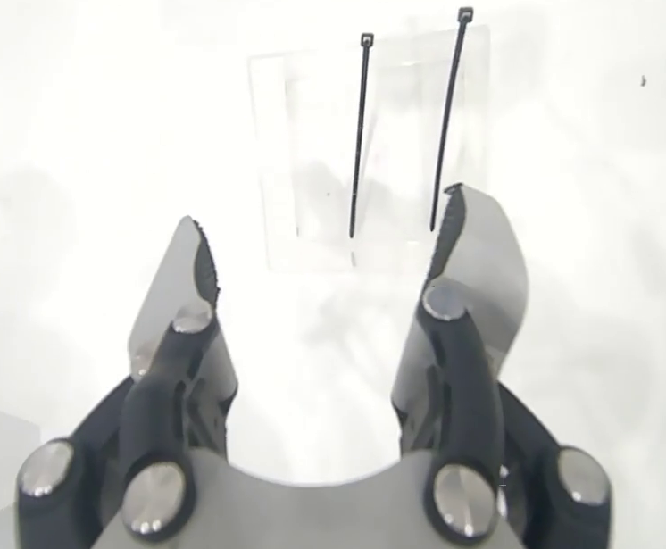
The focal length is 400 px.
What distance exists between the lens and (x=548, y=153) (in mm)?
168

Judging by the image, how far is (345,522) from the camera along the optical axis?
0.220 feet

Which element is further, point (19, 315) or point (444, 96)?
point (19, 315)

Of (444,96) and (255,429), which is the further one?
(255,429)

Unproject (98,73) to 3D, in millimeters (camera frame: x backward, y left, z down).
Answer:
(-206, 128, -111)

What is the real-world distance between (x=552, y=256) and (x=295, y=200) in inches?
5.07

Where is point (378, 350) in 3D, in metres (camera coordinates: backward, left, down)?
(-0.225, -0.025, 0.039)

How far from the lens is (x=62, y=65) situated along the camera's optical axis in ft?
0.68

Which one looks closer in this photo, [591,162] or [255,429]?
[591,162]

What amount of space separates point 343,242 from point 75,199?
0.17m

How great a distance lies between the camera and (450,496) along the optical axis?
65mm

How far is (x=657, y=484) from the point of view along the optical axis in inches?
8.56

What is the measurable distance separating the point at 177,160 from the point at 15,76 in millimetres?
109

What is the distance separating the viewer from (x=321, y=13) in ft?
0.55

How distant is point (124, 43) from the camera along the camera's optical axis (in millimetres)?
196

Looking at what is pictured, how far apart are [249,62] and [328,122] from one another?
50 mm

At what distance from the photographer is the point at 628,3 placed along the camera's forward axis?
138 millimetres
